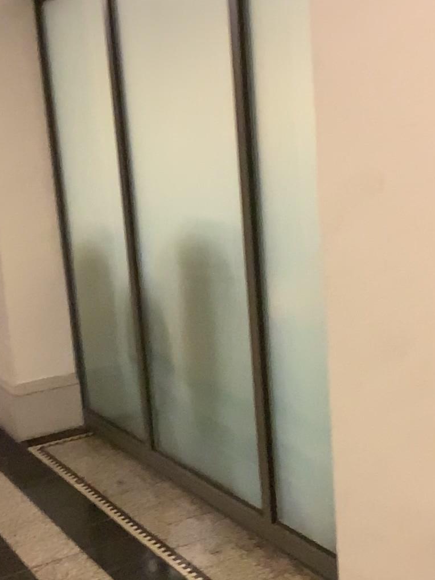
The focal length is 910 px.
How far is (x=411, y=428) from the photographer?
76.1 inches

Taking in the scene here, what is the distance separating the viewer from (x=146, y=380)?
13.2ft

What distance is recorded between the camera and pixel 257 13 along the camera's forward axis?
9.28 feet

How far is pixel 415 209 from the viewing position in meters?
1.82

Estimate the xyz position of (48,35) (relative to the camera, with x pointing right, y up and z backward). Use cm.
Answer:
(-82, 124, -448)

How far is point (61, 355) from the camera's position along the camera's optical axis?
4.73m

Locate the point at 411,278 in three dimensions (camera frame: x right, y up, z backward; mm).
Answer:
(398, 23, -1867)

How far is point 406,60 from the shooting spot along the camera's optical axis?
1.78 metres

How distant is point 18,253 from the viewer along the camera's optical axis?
4576 mm

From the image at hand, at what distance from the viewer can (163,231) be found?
11.9ft

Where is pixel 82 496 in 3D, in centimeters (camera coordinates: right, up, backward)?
(-57, -87, -381)

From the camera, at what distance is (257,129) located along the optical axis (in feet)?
9.60

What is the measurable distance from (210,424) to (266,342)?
0.58m

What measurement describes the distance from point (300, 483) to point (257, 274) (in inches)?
27.8
